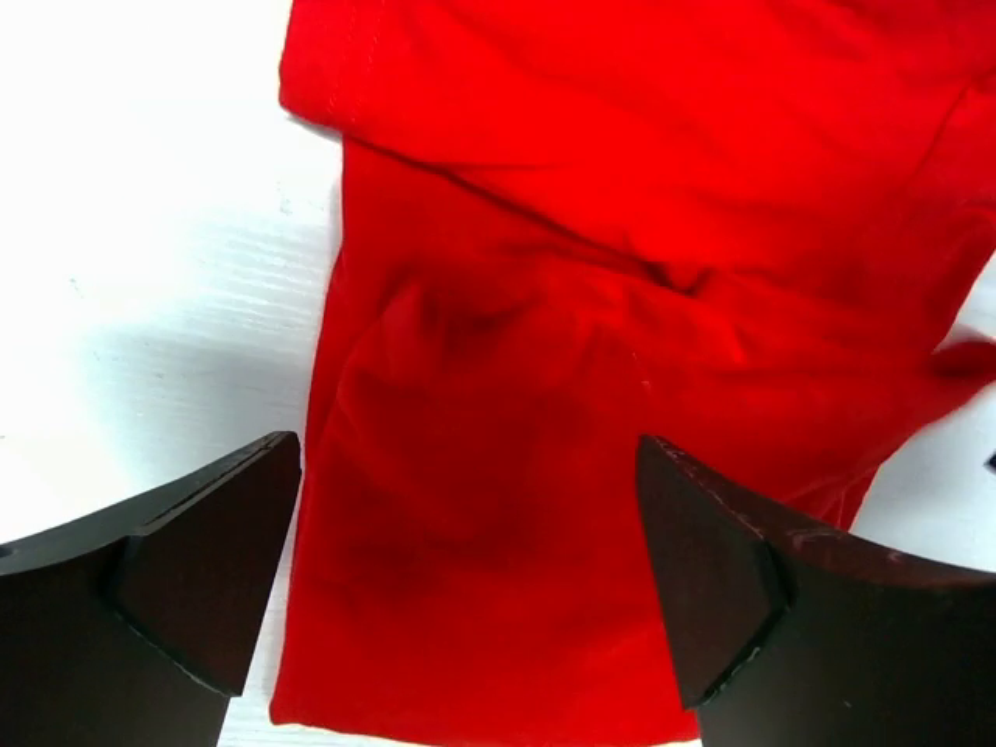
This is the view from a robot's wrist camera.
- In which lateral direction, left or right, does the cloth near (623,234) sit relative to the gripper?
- right
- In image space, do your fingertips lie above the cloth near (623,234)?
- no
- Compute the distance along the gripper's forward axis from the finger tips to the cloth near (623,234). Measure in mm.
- 71 mm
